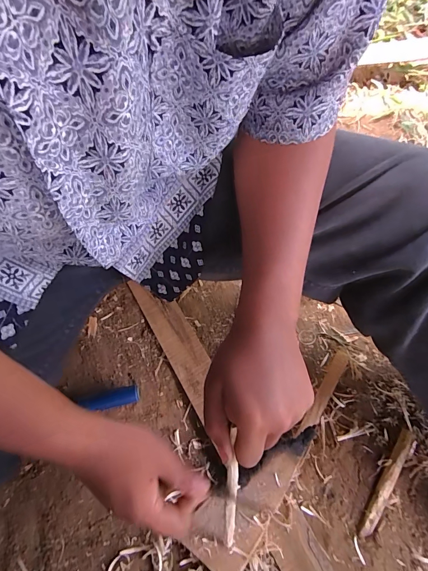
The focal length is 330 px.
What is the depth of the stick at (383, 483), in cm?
45.7
